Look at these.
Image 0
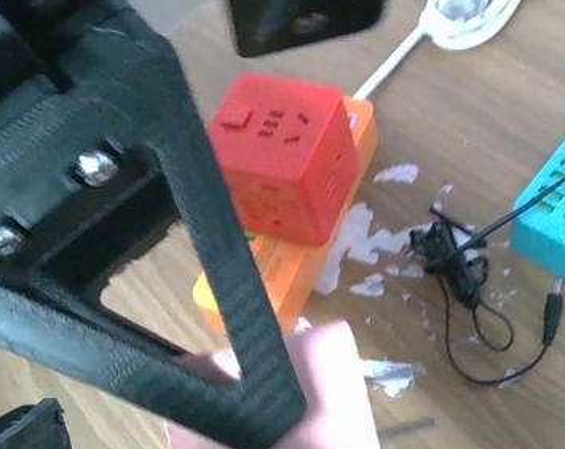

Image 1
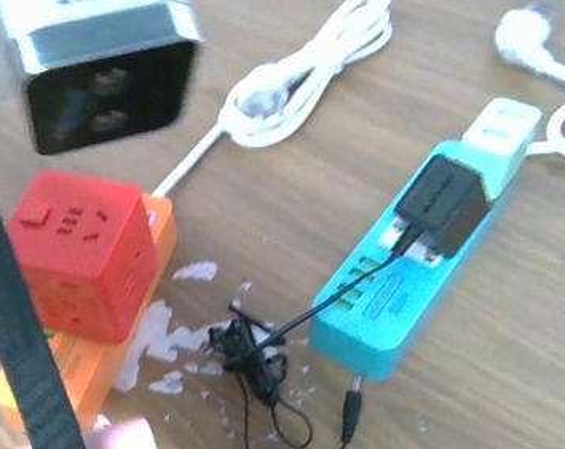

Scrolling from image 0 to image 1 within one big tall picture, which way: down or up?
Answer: up
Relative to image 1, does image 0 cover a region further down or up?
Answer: down
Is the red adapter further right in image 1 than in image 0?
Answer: no
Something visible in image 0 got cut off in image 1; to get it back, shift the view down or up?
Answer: down
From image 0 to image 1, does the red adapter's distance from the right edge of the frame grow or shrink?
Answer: grow
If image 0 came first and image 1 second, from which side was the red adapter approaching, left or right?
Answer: right
